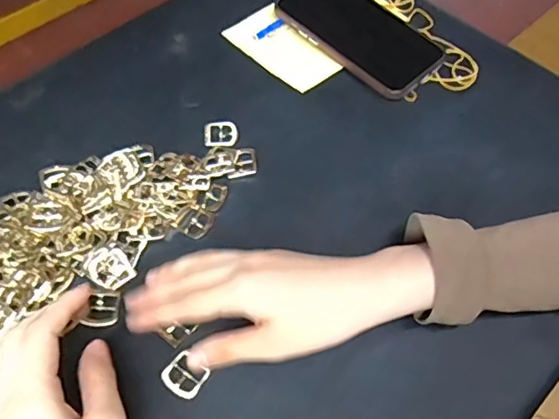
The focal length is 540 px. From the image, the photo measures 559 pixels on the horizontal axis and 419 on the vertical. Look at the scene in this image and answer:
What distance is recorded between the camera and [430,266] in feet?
1.06

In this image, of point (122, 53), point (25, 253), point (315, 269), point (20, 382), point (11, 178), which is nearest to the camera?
point (20, 382)

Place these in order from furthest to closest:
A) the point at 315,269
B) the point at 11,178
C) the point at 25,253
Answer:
the point at 11,178
the point at 25,253
the point at 315,269

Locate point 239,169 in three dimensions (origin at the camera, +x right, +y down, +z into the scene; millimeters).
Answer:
(-31, -32, 439)

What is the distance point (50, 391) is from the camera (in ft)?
0.90

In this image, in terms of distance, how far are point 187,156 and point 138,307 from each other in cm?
13.4

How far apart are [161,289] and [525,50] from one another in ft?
7.54

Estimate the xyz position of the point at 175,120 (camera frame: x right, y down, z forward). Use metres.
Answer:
(-0.088, -0.076, 0.474)

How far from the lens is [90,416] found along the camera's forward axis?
28.5cm

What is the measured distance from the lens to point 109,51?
519 mm

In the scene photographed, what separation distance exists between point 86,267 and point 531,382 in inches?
12.37

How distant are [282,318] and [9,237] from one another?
211 millimetres

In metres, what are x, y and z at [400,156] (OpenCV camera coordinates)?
(0.102, -0.044, 0.451)

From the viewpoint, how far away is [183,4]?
21.41 inches

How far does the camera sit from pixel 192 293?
33.9cm

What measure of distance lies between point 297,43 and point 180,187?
7.38 inches

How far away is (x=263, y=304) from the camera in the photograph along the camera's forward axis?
1.075ft

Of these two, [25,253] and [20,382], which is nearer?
[20,382]

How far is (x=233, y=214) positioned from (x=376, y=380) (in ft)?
0.55

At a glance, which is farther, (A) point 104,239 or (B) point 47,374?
(A) point 104,239

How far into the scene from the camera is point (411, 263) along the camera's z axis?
1.075ft

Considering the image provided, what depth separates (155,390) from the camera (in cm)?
34.8
